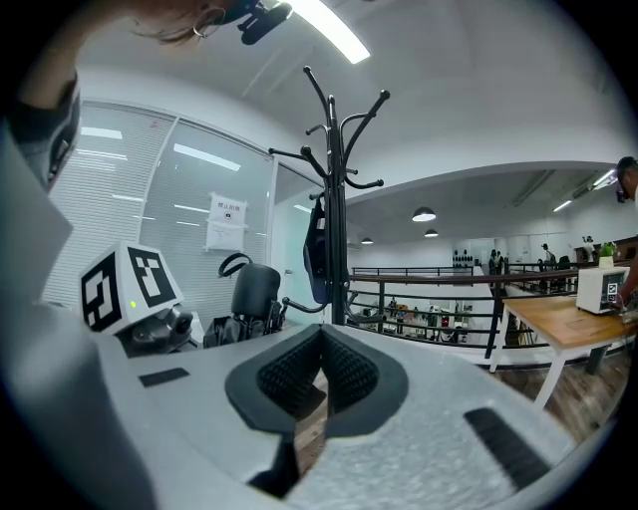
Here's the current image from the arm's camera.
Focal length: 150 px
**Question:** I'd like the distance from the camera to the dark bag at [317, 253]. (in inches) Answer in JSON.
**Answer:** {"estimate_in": 15.8}

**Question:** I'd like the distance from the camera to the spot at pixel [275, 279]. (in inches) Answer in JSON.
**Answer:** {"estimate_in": 5.3}

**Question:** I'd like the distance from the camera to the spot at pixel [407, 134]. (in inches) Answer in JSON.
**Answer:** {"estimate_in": 62.3}

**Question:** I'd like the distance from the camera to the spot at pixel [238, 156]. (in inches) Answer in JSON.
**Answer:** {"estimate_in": 48.7}

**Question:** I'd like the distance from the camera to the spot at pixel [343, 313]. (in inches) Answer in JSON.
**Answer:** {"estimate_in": 13.4}

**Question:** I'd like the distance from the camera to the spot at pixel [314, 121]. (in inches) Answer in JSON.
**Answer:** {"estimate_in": 77.4}

